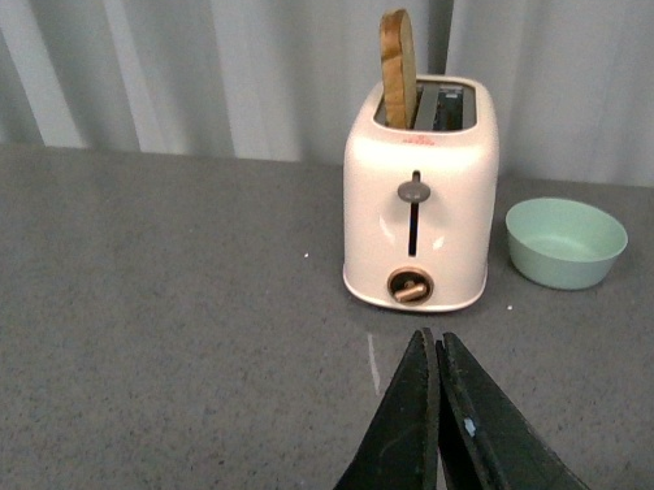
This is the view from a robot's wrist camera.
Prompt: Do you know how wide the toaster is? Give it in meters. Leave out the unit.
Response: 0.120

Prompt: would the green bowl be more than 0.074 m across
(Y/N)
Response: Y

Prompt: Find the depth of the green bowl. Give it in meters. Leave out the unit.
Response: 0.576

